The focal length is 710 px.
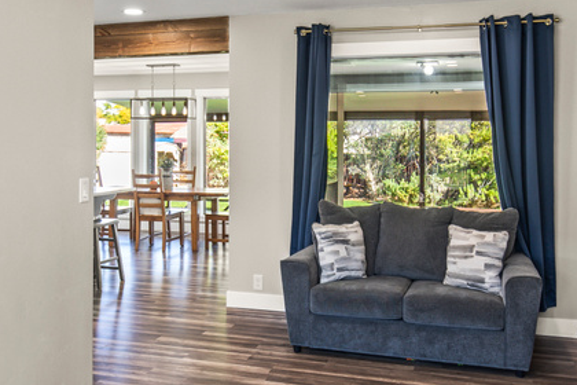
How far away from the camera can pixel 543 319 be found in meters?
5.25

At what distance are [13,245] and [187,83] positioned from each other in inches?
310

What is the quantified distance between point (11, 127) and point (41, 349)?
0.99 m

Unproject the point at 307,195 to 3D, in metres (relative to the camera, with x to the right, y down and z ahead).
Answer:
(0.14, 0.02, 5.57)

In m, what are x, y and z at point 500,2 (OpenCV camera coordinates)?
(1.54, -1.38, 5.18)

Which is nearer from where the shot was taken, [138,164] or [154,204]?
[154,204]

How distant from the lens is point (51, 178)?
3137 mm

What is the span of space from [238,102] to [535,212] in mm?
2452

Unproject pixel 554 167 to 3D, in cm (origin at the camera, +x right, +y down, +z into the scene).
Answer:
(190, -19, 514)

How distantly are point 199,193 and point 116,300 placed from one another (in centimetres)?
277

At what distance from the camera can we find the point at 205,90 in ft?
34.5

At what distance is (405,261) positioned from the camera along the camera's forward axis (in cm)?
506

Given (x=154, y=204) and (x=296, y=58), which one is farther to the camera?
(x=154, y=204)

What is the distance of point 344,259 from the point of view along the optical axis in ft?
16.1

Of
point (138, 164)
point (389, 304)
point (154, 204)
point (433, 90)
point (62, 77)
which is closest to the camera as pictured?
point (62, 77)

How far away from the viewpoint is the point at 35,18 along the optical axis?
2.97 m

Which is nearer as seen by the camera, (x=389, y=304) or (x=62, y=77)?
(x=62, y=77)

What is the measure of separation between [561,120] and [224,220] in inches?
191

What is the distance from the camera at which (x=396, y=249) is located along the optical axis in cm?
510

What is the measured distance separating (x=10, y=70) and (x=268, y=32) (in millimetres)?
3152

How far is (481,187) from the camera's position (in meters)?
5.53

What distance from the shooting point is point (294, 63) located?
18.7ft

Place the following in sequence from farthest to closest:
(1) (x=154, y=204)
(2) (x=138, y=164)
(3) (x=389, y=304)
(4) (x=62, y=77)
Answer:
(2) (x=138, y=164)
(1) (x=154, y=204)
(3) (x=389, y=304)
(4) (x=62, y=77)
